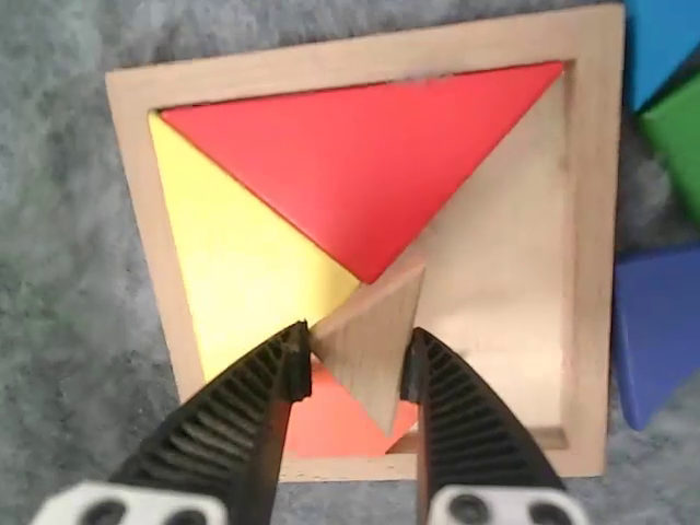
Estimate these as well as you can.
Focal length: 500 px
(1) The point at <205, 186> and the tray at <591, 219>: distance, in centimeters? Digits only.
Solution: 9.8
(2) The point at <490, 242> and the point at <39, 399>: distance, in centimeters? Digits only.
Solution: 16.1
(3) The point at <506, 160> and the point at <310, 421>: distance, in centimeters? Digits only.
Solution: 9.2
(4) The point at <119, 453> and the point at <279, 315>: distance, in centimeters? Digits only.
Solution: 9.1
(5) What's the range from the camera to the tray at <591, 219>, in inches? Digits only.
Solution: 4.8
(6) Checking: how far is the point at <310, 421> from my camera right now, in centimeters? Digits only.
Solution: 14.8
